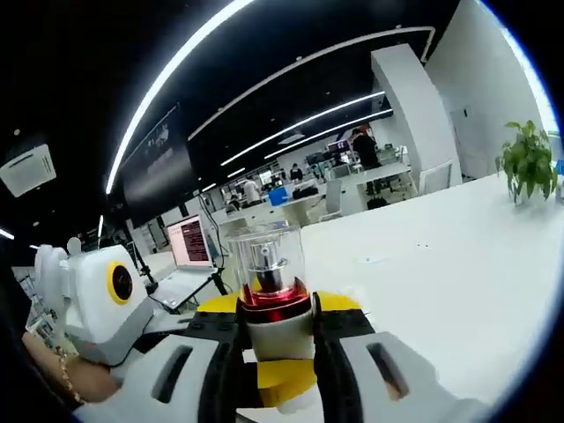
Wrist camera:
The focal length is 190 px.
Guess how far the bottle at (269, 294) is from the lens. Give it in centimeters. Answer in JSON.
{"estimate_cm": 8.5}

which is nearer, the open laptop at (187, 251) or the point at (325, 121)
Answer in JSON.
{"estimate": "open laptop at (187, 251)"}

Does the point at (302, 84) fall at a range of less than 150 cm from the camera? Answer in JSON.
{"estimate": false}

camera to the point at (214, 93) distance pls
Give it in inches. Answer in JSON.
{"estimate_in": 94.0}

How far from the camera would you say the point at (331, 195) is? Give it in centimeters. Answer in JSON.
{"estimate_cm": 230.5}

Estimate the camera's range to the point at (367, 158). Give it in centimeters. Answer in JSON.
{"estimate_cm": 384.5}

